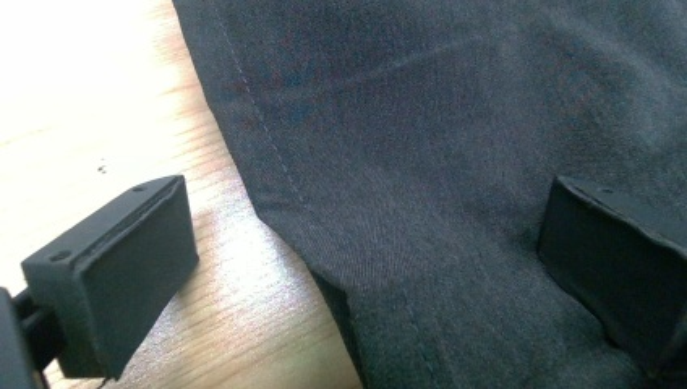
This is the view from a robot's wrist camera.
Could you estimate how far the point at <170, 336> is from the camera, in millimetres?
93 millimetres
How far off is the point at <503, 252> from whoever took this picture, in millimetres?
93 millimetres
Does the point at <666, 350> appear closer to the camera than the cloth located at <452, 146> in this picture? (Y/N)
Y
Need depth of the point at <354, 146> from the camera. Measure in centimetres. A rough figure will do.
10 centimetres
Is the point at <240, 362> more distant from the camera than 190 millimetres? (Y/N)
N
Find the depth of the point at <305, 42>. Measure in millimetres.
99 millimetres
